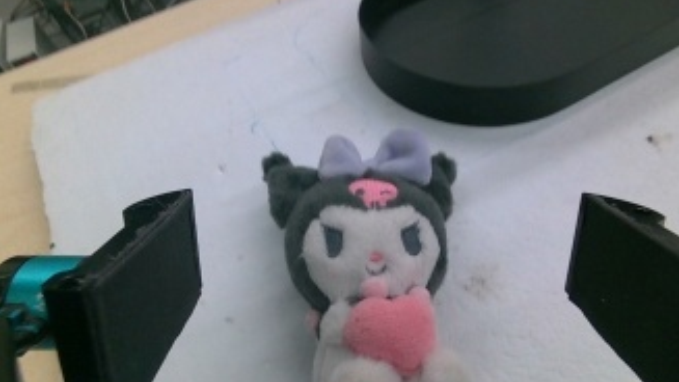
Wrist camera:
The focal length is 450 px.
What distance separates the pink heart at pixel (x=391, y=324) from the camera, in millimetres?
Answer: The pink heart at pixel (x=391, y=324) sits about 138 mm away.
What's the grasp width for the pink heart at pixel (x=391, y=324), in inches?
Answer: About 1.1 in.
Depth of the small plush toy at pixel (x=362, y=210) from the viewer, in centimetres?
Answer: 16.4 cm, roughly.
